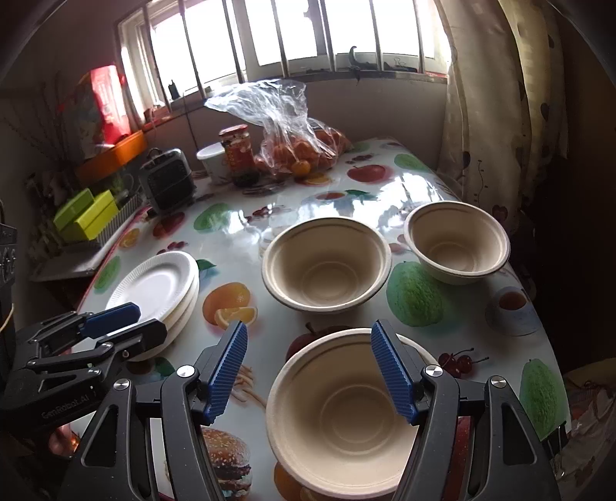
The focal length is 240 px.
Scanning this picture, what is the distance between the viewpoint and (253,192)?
475 mm

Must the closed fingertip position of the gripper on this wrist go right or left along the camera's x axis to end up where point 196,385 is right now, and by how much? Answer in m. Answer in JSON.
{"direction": "left", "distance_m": 0.041}

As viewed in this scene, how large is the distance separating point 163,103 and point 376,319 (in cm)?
91.2

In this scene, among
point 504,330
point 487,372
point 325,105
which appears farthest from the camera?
point 325,105

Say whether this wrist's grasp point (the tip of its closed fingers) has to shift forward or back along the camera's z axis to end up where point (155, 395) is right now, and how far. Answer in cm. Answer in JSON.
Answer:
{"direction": "back", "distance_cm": 6.7}

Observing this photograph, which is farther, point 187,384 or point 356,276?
point 356,276

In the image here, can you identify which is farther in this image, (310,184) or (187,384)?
(310,184)

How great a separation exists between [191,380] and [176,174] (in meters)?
0.51

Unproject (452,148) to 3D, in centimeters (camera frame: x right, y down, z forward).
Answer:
(44.9, -35.1, 57.5)

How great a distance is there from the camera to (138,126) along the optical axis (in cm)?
60.5

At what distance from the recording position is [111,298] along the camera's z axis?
0.924ft

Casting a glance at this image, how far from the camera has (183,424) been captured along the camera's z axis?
0.05 meters

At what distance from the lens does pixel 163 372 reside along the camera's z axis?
21.7cm

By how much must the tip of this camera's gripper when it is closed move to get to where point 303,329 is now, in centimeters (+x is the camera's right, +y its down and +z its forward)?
(-0.5, 3.3, 11.1)

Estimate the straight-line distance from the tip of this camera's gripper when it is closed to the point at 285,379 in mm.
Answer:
61

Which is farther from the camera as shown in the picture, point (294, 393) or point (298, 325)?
point (298, 325)

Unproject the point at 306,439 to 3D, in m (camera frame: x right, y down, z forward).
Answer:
(-0.001, 0.137, 0.147)

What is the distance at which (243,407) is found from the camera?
0.19 m

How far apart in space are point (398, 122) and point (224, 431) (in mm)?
812

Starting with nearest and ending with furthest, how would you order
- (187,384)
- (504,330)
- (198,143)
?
(187,384) < (504,330) < (198,143)

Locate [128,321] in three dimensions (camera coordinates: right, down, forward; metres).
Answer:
(-0.153, 0.050, 0.156)

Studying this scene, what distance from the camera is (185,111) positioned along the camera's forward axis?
59.9 cm

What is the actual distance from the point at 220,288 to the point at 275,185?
27.4cm

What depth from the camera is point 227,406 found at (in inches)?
7.36

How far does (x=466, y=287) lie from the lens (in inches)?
9.11

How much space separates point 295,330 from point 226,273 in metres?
0.14

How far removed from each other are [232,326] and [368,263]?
18.3 cm
